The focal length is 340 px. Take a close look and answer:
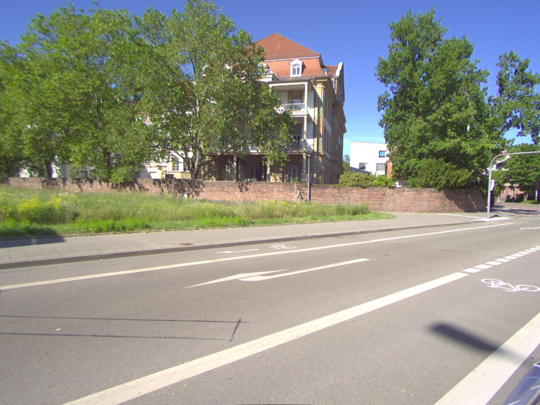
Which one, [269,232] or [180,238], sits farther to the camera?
[269,232]

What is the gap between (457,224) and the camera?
2003 cm

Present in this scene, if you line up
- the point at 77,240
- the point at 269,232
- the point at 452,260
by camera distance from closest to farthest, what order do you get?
the point at 452,260, the point at 77,240, the point at 269,232

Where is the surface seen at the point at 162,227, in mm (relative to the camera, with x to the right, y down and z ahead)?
(-3850, 881, 12138)

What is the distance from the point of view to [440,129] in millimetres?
33054

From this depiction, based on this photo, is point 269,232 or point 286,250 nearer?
point 286,250

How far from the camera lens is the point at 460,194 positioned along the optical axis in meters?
33.3

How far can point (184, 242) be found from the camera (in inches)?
390

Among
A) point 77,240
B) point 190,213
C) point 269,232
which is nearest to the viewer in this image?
point 77,240

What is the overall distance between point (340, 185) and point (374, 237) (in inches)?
673

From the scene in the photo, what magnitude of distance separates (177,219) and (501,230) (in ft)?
50.8

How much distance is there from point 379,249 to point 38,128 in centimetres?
3863

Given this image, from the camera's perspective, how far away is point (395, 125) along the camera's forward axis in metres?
39.2

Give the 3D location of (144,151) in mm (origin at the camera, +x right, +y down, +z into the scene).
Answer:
(-13197, -5134, 35389)

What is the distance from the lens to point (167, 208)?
15.0 metres

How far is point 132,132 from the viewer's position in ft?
91.6

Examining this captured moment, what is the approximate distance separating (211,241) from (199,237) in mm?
853

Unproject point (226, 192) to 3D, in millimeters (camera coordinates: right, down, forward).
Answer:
(-4073, -888, 31679)

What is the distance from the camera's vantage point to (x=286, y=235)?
482 inches

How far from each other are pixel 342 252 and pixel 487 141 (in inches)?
1088

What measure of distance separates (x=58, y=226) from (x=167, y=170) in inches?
2475

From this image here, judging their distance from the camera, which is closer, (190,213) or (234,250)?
(234,250)

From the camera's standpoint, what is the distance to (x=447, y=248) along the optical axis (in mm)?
10185
